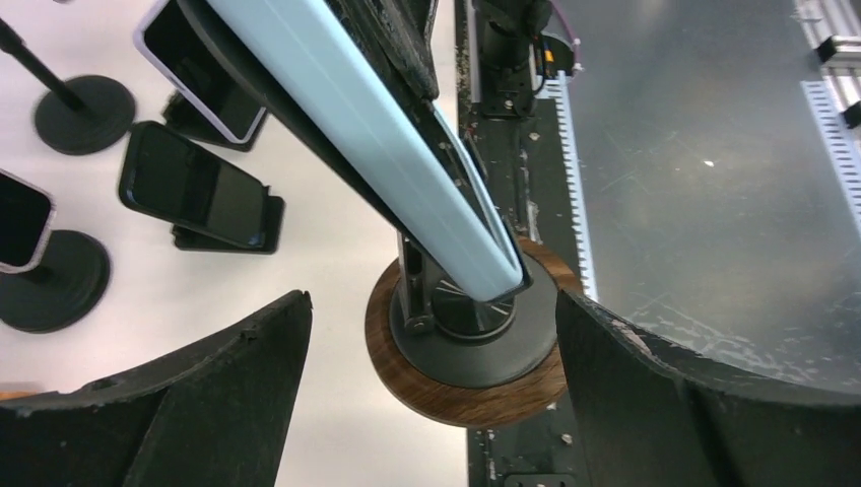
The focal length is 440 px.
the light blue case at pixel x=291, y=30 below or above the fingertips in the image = Above.
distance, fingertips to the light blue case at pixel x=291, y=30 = 0.105 metres.
